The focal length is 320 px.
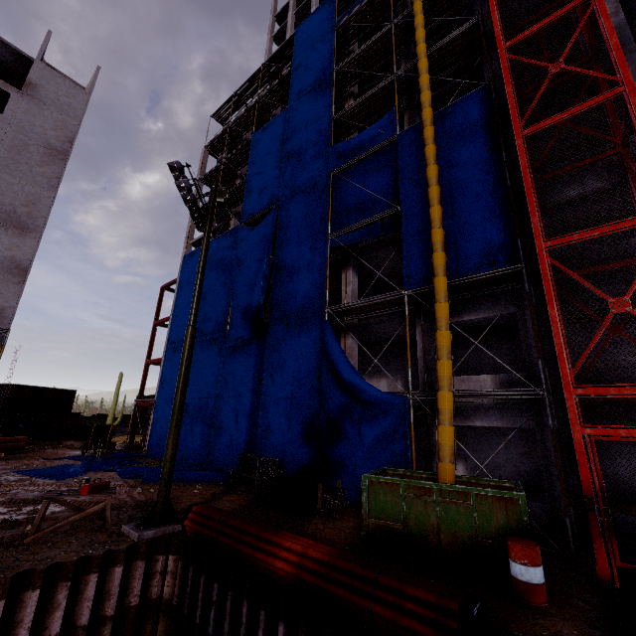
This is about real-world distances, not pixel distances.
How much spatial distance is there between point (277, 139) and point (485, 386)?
20357mm

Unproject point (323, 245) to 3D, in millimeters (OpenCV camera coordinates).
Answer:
(280, -3696, 16312)

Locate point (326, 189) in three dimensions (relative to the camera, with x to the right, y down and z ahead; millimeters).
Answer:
(461, -7019, 17344)

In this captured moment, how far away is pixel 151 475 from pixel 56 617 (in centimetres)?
919

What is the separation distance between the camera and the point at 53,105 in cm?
2858

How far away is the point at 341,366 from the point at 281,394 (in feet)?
13.5

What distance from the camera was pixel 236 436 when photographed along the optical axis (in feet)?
55.3

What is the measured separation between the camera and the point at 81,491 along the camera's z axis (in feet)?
27.0

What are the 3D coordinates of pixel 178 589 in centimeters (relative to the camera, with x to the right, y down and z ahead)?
(-329, 640, 749)

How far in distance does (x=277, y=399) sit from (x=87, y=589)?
371 inches

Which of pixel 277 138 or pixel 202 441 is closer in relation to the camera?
pixel 202 441

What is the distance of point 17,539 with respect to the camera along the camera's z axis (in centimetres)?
771

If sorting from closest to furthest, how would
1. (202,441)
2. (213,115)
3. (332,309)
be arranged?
(332,309)
(202,441)
(213,115)

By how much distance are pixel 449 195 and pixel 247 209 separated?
1440cm

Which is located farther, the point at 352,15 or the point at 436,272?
the point at 352,15

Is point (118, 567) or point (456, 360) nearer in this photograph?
point (118, 567)

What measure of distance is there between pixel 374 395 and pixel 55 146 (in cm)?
3518

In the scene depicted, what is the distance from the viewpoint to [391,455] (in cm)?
1111

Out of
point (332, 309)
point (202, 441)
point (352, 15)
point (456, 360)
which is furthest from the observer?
point (352, 15)

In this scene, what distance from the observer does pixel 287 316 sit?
54.7 ft

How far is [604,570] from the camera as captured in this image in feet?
21.6

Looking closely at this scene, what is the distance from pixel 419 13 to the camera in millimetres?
15516

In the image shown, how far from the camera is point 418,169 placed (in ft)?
45.0
